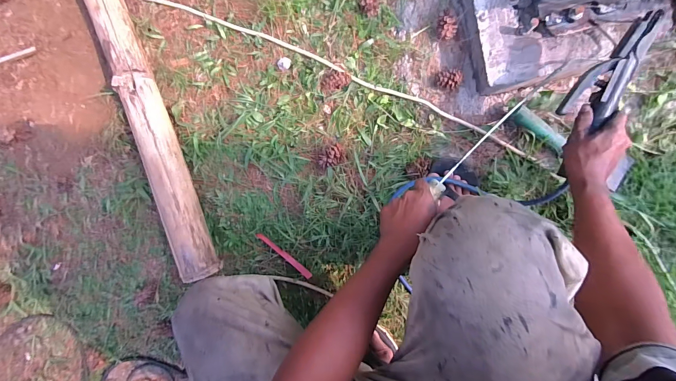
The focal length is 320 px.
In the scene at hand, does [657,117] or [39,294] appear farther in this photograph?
[39,294]

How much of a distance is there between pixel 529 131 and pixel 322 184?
17.89 inches

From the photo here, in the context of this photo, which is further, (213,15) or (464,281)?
(213,15)

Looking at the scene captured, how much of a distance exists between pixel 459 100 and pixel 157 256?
803mm

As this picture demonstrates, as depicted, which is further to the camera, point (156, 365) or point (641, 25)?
point (156, 365)

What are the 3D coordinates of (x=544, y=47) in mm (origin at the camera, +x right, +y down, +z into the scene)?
(405, -280, 619)

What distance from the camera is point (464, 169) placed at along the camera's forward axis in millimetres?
679

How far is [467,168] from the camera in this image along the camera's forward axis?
67.9 centimetres

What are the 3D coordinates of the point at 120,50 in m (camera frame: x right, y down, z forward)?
(-0.469, -0.301, 0.680)

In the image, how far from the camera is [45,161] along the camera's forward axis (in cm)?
78.0

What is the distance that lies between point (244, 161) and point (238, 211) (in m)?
0.118

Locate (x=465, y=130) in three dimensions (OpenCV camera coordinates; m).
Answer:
(0.278, -0.131, 0.684)

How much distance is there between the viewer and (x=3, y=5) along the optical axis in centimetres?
76.0

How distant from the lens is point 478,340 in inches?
10.16

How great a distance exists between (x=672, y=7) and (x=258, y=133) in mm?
905

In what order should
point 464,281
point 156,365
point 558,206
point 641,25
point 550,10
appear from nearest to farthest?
point 464,281 → point 641,25 → point 550,10 → point 558,206 → point 156,365

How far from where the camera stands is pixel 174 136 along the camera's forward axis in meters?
0.718

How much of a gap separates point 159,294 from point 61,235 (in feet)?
0.963

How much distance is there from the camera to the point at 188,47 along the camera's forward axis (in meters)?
0.736

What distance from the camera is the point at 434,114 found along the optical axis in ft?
2.271

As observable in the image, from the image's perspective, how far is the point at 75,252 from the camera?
0.790 meters

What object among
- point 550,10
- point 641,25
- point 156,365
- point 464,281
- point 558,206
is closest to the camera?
point 464,281

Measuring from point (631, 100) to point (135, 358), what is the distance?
126.1cm
